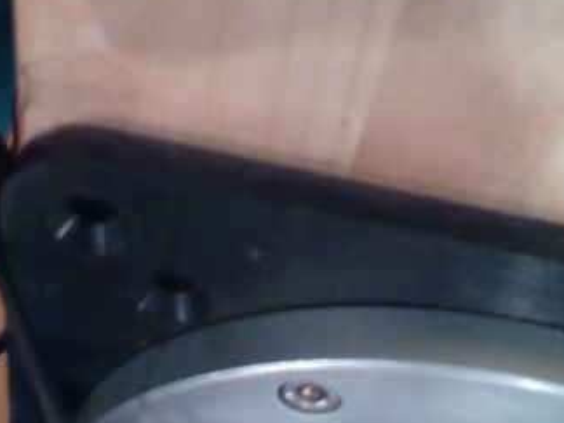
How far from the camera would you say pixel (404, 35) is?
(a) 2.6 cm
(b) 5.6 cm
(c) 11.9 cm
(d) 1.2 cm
(c)
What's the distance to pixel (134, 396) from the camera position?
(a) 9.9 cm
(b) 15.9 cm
(b)
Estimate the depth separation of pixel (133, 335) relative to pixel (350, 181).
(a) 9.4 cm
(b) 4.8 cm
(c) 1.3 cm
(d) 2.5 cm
(d)
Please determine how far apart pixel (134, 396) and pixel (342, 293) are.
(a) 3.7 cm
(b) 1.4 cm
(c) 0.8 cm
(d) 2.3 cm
(a)
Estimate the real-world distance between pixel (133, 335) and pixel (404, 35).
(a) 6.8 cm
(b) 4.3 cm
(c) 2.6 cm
(a)
